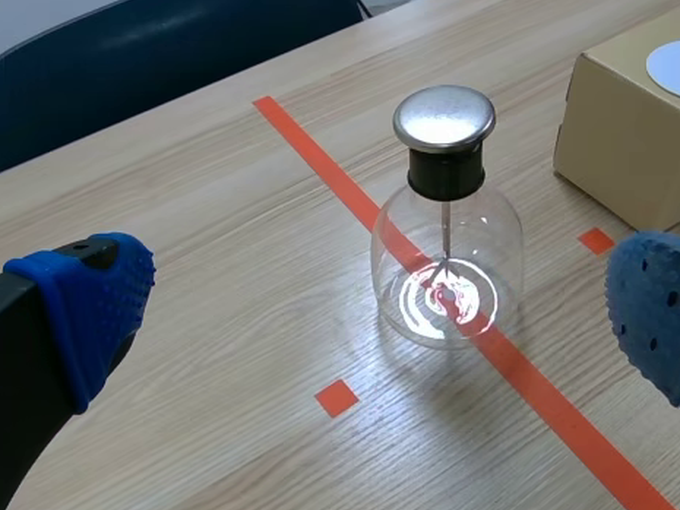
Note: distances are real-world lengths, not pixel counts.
- Say how far the spot at pixel (x=32, y=126) is from the spot at pixel (x=398, y=368). Roughly is fine.
- 450 mm
- Say how far the spot at pixel (x=426, y=136) is from the spot at pixel (x=138, y=459). Roughly is fine.
- 253 mm
- Say how far the spot at pixel (x=404, y=72) is from the spot at pixel (x=525, y=126). Roughly is fine.
- 144 mm
- For my depth test, please say which of the spot at pixel (x=32, y=126) and the spot at pixel (x=426, y=136) is the farther object.
- the spot at pixel (x=32, y=126)
- Please compare the spot at pixel (x=404, y=72) and the spot at pixel (x=398, y=368) and say which is nearer to the camera.
- the spot at pixel (x=398, y=368)
- How far from the camera would you say the spot at pixel (x=588, y=304) is? Roughly is fine.
- 378 mm
